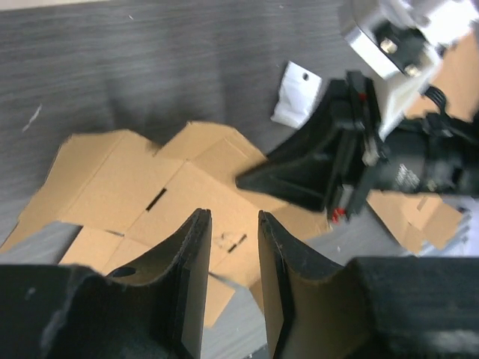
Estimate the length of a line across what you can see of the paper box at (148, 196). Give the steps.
True size ≈ 23.9 cm
Edges: (48, 177), (326, 231)
Size in the image = √((326 − 48)² + (231 − 177)²) = 283 px
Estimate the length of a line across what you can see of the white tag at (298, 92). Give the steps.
True size ≈ 6.7 cm
Edges: (288, 126), (305, 69)
Size in the image = √((305 − 288)² + (126 − 69)²) = 59 px
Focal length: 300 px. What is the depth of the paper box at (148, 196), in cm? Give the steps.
Depth = focal length × true size / size in the image = 300 × 23.9 / 283 = 25.3 cm
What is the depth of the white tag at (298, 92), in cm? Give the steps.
Depth = focal length × true size / size in the image = 300 × 6.7 / 59 = 34.1 cm
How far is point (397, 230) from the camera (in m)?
0.516
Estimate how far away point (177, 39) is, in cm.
26.1
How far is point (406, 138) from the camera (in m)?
0.195
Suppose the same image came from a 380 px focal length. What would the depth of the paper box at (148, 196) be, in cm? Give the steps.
Depth = focal length × true size / size in the image = 380 × 23.9 / 283 = 32.1 cm
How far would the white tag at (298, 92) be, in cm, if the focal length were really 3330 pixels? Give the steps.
Depth = focal length × true size / size in the image = 3330 × 6.7 / 59 = 378.2 cm
